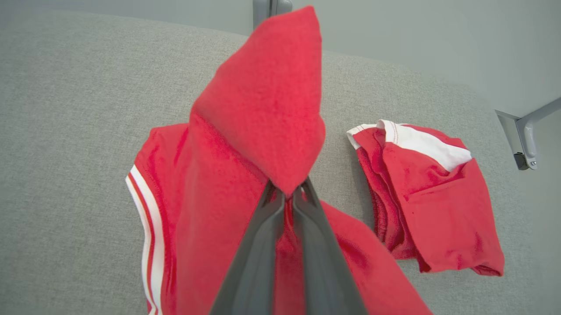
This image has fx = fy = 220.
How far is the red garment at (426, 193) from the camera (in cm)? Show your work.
True size ≈ 14.7 cm
Edges: (407, 124), (447, 269)
Apparent size = √((447 − 407)² + (269 − 124)²) = 150 px
Depth = focal length × true size / apparent size = 220 × 14.7 / 150 = 21.6 cm
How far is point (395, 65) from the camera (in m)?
0.36
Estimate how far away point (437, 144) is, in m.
0.24
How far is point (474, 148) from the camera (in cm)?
30.4
